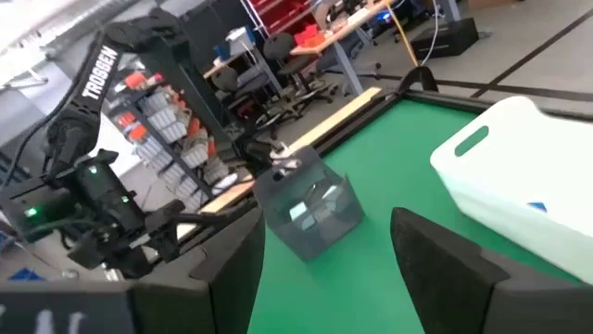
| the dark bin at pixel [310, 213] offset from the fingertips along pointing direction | 27.1 cm |
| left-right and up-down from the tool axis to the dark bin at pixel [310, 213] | right 0.7 cm and down 14.9 cm |
